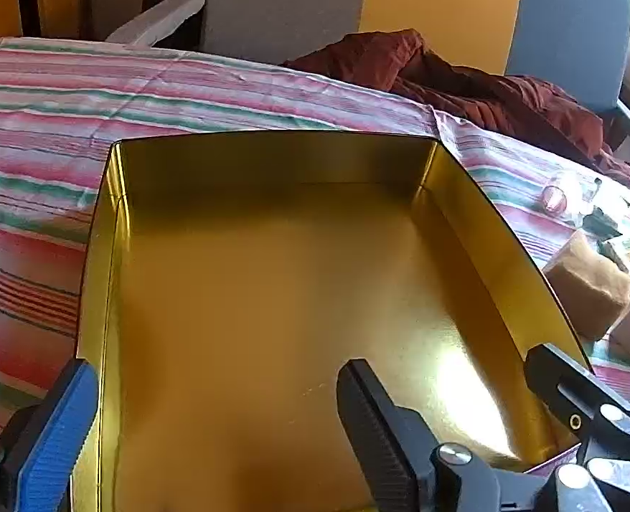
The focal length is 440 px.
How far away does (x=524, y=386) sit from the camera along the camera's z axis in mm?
271

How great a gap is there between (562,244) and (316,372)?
0.301 m

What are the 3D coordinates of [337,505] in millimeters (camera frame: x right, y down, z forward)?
(17, 126, 200)

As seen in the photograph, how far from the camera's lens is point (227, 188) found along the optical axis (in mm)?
351

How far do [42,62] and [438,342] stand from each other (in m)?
0.614

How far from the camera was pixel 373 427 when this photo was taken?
9.4 cm

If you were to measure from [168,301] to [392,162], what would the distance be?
0.222m

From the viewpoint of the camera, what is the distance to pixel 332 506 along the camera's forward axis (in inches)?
7.85

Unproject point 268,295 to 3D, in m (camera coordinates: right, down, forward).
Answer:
(-0.030, 0.026, 0.285)

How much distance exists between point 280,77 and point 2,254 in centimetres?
39.8

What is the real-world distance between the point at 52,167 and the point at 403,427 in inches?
14.88

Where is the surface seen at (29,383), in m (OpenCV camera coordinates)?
(-0.158, 0.075, 0.204)

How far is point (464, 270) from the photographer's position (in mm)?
336

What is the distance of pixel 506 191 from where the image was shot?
438 mm

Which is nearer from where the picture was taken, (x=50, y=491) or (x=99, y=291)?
(x=50, y=491)

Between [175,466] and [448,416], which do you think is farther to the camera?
[448,416]

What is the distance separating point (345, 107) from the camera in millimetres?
498

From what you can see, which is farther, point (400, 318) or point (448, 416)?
point (400, 318)

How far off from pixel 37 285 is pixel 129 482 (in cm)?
15.1

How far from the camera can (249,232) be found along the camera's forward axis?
0.321 m

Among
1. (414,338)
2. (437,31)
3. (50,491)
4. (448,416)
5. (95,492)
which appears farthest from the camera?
(437,31)

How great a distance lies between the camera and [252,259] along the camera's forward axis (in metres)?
0.304

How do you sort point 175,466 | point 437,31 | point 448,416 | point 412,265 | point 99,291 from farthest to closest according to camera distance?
1. point 437,31
2. point 412,265
3. point 448,416
4. point 99,291
5. point 175,466
